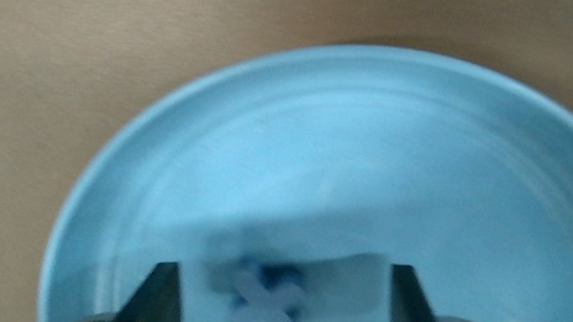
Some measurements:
1. how much to move the arm left or right and up or down so it lines up with the blue plate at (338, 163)
right 0.7 inches, up 1.9 inches
